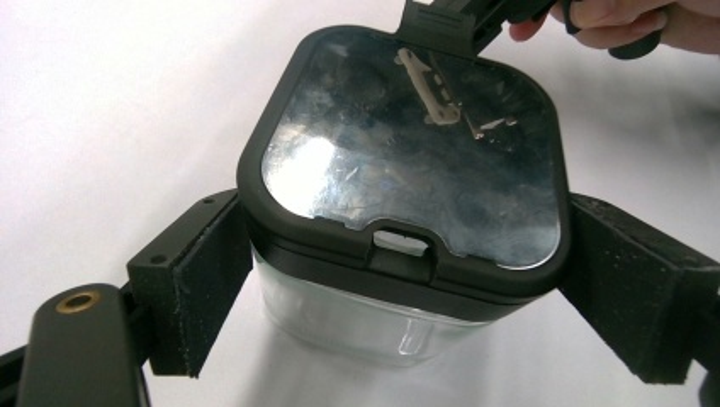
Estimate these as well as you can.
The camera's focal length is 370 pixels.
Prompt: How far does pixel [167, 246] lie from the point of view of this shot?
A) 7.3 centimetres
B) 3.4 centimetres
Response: A) 7.3 centimetres

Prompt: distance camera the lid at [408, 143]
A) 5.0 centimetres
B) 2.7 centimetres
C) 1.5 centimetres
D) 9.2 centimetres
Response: D) 9.2 centimetres

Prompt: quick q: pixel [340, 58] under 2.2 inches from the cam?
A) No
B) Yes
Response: A) No

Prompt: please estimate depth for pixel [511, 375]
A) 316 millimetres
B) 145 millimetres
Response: B) 145 millimetres

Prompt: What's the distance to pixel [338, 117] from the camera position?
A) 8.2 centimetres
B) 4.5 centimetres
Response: A) 8.2 centimetres

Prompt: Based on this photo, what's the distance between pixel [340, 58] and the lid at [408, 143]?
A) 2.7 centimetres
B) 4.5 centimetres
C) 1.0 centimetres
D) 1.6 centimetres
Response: A) 2.7 centimetres

